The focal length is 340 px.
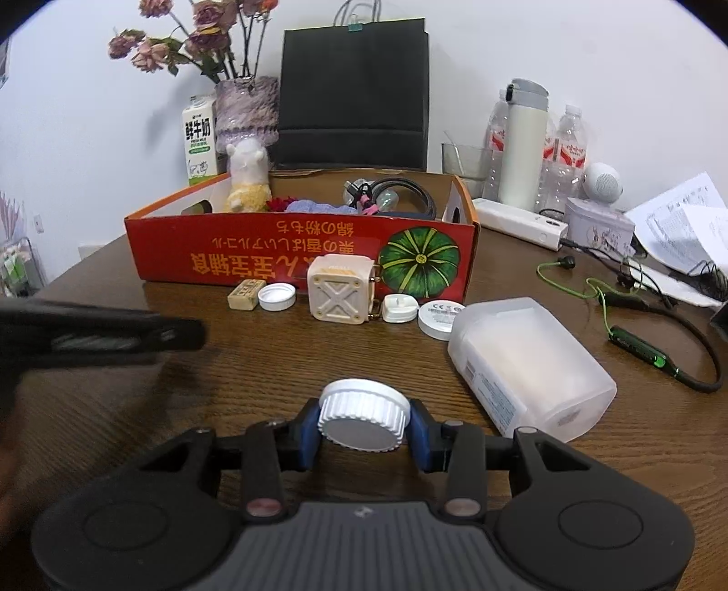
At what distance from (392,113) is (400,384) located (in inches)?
17.76

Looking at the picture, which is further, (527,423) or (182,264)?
(182,264)

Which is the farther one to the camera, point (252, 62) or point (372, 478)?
point (252, 62)

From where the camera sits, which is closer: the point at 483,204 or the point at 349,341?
the point at 349,341

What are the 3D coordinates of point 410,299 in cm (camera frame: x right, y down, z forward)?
(3.3, -2.1, 25.2)

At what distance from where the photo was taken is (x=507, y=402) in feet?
0.473

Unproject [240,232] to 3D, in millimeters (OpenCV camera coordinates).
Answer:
(-98, -75, 248)

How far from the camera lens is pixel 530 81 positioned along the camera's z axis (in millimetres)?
347

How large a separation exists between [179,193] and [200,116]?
33.2cm

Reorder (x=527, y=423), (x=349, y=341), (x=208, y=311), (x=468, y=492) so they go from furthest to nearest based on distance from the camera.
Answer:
(x=208, y=311)
(x=349, y=341)
(x=527, y=423)
(x=468, y=492)

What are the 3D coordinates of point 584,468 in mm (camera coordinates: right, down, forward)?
(54, 35, 65)

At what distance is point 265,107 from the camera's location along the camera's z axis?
1.627ft

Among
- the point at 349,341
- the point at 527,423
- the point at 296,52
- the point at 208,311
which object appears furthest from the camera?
the point at 296,52

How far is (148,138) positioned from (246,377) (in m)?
0.866

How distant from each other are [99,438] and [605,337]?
1.220 feet

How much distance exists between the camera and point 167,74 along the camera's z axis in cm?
55.0

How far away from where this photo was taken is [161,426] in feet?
0.519

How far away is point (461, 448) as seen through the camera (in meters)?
0.081

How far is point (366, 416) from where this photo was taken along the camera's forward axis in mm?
116

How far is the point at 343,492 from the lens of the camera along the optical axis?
136 mm

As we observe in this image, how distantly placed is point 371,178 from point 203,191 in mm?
225

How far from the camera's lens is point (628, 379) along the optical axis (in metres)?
0.189

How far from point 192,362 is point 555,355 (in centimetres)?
21.8
